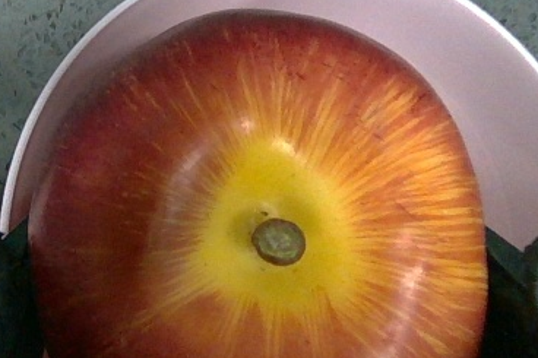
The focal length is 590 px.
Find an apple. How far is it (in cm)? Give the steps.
Position in the image: (256, 222)
Endpoints: (29, 240), (483, 240)
Size in pixels = 483 - 29 = 454 px
True size ≈ 6.3 cm
Distance = focal length · true size / size in pixels = 590 · 6.3 / 454 = 8.2 cm
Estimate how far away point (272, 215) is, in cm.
7.7
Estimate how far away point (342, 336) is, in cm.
7.3
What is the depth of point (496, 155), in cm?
13.3
